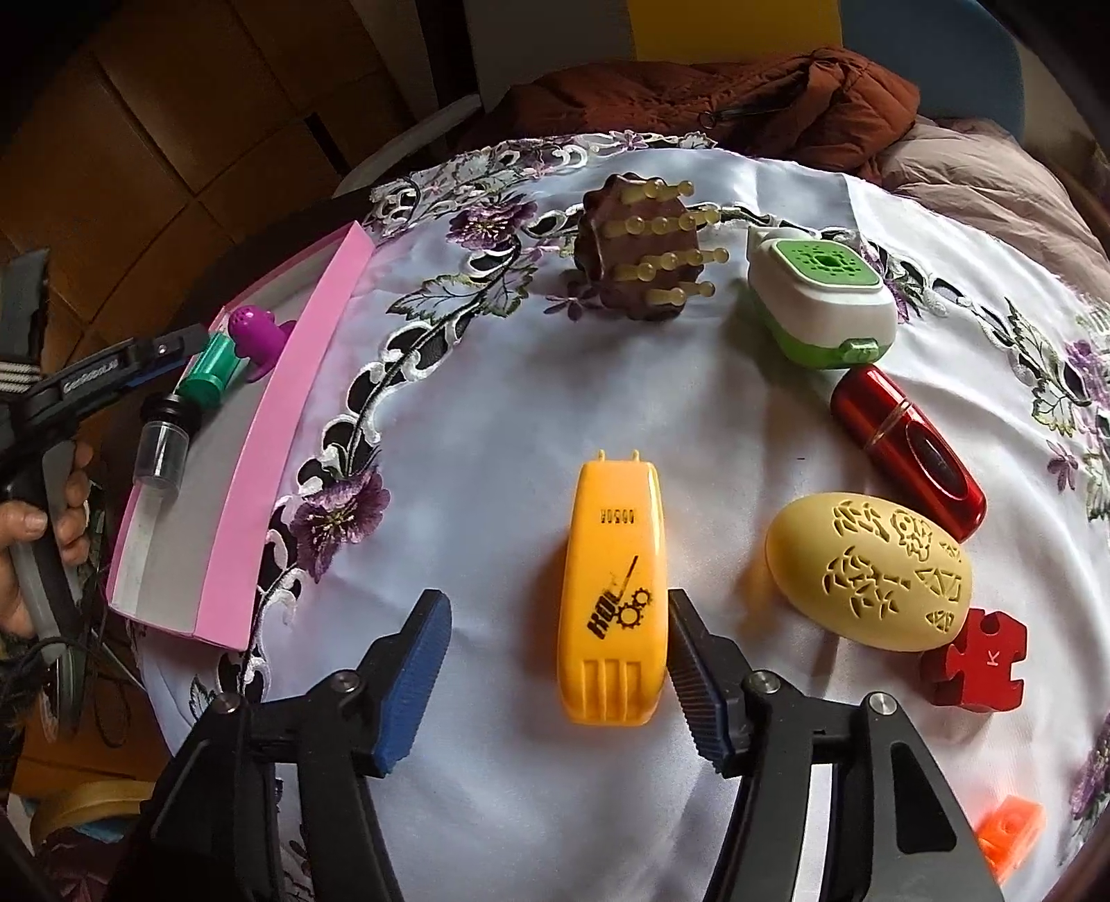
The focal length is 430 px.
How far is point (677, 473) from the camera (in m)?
0.137
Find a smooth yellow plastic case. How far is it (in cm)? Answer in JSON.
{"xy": [615, 590], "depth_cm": 9.7}
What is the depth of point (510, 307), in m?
0.189
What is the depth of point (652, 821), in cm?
9.2
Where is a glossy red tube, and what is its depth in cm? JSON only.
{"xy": [909, 444], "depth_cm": 10.1}
